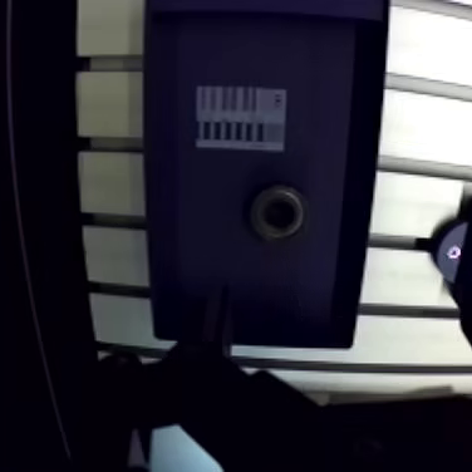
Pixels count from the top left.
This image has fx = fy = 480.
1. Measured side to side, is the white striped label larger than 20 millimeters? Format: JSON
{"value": true}
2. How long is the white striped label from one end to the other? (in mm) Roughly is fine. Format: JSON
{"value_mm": 50}
